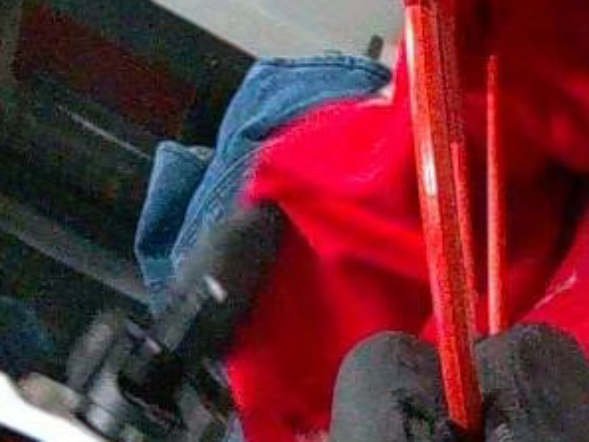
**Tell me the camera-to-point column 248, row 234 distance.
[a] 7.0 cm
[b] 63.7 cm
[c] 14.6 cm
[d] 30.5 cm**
[d] 30.5 cm

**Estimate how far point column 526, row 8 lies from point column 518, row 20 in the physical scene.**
0.4 cm

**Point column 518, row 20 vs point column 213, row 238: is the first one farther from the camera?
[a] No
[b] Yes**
[a] No

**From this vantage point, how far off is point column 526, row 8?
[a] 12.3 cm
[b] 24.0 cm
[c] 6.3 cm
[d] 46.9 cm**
[b] 24.0 cm

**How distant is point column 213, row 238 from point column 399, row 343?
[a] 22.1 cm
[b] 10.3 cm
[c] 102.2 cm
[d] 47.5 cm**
[a] 22.1 cm

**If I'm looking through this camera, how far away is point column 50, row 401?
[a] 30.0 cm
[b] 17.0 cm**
[a] 30.0 cm

